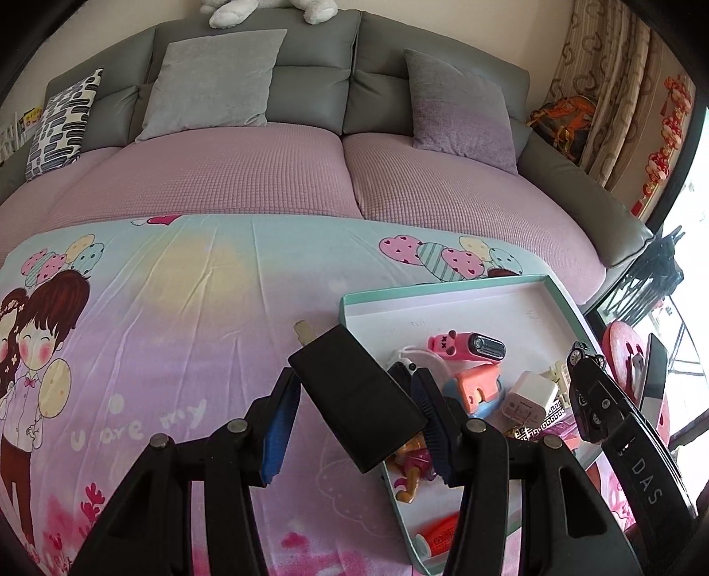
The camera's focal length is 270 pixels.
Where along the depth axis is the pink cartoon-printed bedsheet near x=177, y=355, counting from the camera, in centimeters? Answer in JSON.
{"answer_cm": 19.7}
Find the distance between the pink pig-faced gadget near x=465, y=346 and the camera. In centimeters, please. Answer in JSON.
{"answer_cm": 19.4}
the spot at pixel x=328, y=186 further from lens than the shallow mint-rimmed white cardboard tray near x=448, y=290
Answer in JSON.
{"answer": true}
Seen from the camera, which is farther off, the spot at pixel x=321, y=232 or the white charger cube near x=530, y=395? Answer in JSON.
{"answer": "spot at pixel x=321, y=232"}
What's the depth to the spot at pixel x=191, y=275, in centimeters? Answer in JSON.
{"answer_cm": 24.9}
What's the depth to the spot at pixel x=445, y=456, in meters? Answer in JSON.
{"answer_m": 0.068}
